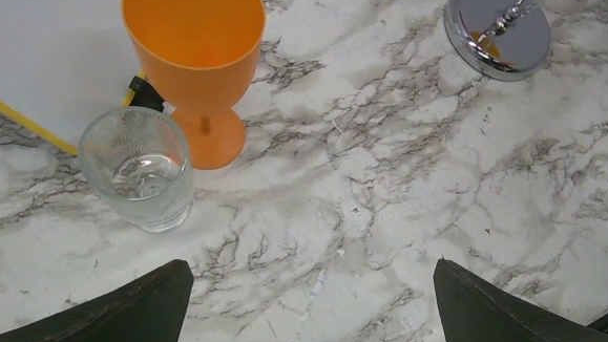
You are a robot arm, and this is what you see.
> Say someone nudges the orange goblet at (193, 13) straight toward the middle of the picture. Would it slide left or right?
Right
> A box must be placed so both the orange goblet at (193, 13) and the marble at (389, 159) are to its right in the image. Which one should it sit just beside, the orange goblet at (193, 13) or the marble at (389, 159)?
The orange goblet
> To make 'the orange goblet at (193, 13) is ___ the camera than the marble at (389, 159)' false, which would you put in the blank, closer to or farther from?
Farther from
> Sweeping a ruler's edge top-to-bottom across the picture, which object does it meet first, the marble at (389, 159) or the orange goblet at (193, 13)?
The orange goblet
